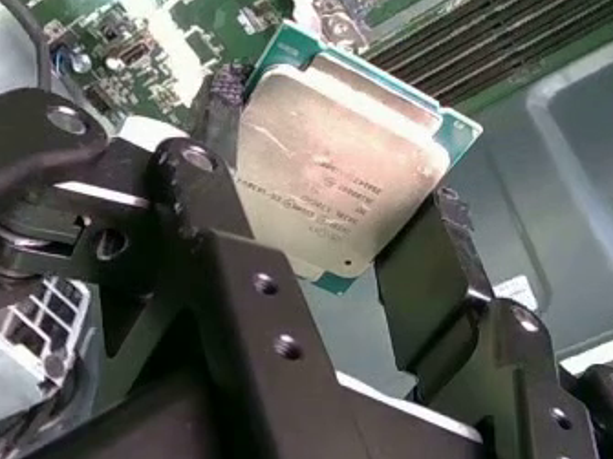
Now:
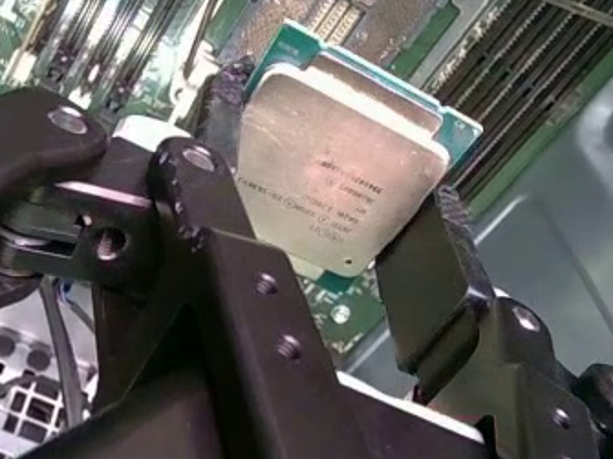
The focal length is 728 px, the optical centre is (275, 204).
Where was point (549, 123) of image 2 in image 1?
[510, 80]
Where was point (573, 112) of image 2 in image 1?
[531, 79]
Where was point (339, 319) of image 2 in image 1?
hidden
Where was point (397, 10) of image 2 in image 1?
out of view
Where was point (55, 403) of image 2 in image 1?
out of view
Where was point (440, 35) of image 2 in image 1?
out of view
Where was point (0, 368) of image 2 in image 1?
out of view
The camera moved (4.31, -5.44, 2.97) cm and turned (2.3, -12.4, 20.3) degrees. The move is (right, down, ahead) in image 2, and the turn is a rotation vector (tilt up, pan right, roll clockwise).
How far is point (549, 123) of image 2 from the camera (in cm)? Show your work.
In image 1: (510, 80)
Lens distortion: small
With the camera's turn undone = (510, 80) rotated by (-2.3, 12.4, -20.3) degrees = (633, -10)
Disparity in y = -10 - 123 = -133 px
Pixels from centre = -10 - 204 = -214 px
Depth = (focal length * move down - pixels from centre * move ahead) / disparity = (728 * (-5.44) - (-214) * 2.97) / (-133) = (-3960.32 - (-635.58)) / (-133) = -3324.74 / (-133) = 25.0 cm
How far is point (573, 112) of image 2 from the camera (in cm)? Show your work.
In image 1: (531, 79)
Lens distortion: small
With the camera's turn undone = (531, 79) rotated by (-2.3, 12.4, -20.3) degrees = (656, -20)
Disparity in y = -20 - 112 = -132 px
Pixels from centre = -20 - 204 = -224 px
Depth = (focal length * move down - pixels from centre * move ahead) / disparity = (728 * (-5.44) - (-224) * 2.97) / (-132) = (-3960.32 - (-665.28)) / (-132) = -3295.04 / (-132) = 25.0 cm
